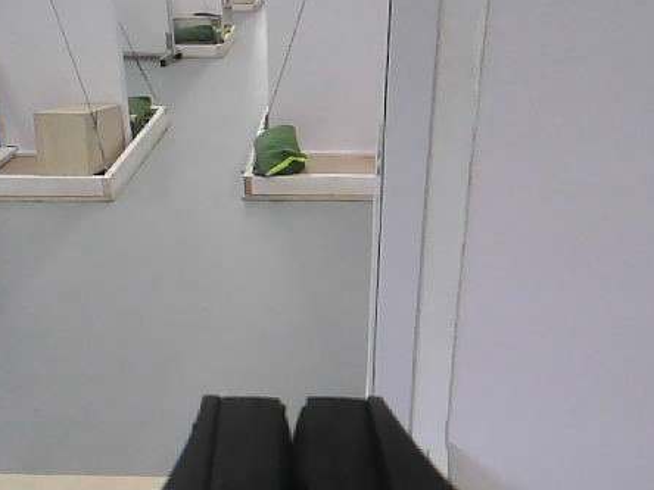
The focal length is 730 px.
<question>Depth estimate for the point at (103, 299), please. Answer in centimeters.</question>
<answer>207.7cm</answer>
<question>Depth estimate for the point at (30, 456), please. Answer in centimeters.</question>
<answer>145.9cm</answer>
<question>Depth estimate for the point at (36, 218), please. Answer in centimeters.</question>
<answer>263.7cm</answer>
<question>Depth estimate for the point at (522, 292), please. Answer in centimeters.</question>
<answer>55.1cm</answer>
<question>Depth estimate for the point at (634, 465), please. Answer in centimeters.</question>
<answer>61.0cm</answer>
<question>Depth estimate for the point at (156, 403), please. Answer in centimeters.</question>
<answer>163.5cm</answer>
